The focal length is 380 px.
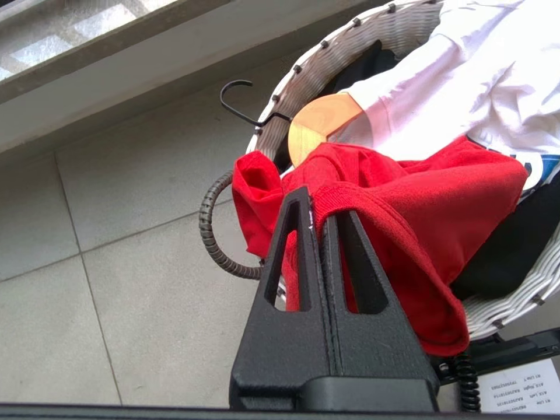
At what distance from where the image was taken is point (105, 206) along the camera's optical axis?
83.0 centimetres

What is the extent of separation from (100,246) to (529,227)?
79.2cm

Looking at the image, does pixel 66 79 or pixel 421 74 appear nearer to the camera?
pixel 421 74

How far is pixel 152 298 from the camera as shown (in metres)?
0.803

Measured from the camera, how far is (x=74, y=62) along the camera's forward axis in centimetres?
56.0

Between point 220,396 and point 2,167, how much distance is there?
709 mm

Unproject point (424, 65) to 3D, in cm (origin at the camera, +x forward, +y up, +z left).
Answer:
(37.5, 14.3, -14.2)

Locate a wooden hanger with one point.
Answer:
(315,119)

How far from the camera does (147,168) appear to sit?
32.01 inches

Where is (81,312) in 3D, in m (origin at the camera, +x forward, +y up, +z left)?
(0.834, -0.227, 0.443)

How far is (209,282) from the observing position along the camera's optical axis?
0.780 m

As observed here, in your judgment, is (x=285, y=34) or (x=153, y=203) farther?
(x=153, y=203)

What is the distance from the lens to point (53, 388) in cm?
83.8

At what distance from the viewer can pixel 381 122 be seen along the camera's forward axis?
1.362 feet

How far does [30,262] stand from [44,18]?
0.560m

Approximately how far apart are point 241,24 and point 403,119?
34.3cm

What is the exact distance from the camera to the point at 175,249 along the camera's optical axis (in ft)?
2.615

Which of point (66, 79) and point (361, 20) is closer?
point (361, 20)
